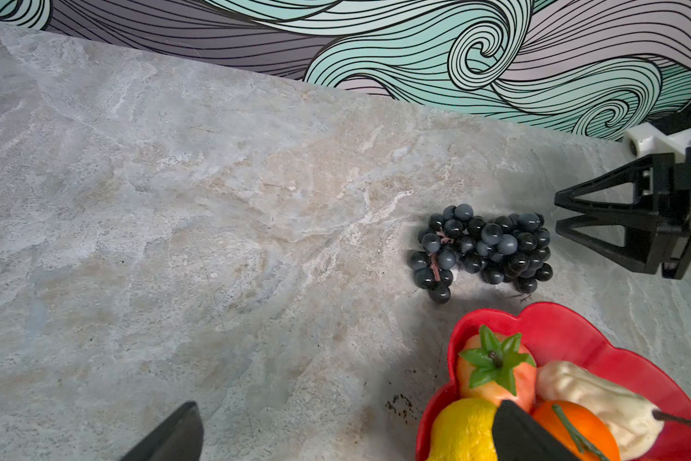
What's the range from the camera to the red scalloped fruit bowl located at (581, 334) in cm? A rough figure will do. 26 centimeters.
Which side would I find the red scalloped fruit bowl located at (581, 334) on relative to my fingers, left or right? Right.
